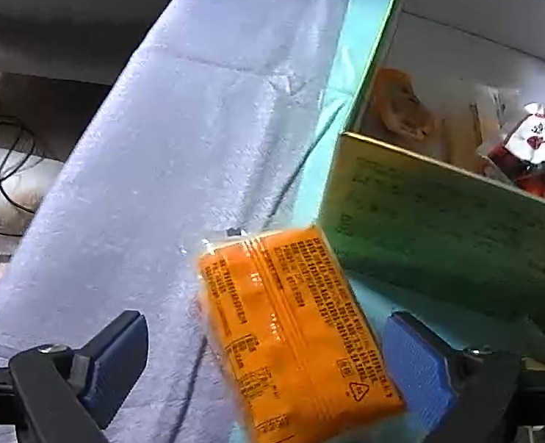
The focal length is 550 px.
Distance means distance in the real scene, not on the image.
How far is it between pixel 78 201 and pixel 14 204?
652mm

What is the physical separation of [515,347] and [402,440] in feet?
0.239

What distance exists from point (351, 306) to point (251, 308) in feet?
0.102

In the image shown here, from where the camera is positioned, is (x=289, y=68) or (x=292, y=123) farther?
(x=289, y=68)

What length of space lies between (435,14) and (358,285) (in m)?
0.209

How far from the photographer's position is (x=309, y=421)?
147mm

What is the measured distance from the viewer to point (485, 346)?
20.2 cm

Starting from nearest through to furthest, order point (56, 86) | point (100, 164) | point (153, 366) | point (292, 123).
point (153, 366), point (100, 164), point (292, 123), point (56, 86)

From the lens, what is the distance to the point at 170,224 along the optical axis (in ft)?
0.735

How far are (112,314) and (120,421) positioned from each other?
0.042 m

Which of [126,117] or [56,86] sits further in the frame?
[56,86]

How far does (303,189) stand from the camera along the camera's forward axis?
0.242 m

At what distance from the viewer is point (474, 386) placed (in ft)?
0.287

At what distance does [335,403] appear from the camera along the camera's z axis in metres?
0.150

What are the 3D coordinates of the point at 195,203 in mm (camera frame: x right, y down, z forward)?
(-33, -8, 232)

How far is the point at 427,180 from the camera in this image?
0.551 feet

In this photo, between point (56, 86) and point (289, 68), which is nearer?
point (289, 68)

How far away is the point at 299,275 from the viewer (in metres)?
0.176

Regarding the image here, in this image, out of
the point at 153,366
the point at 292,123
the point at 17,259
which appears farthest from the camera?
the point at 292,123

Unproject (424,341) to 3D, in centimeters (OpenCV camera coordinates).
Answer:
(3.4, 2.7, 11.7)

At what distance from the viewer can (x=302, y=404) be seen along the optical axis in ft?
0.489

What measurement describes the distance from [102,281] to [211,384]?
0.059 m

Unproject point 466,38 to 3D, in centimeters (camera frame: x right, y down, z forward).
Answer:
(12.6, -11.7, 32.7)
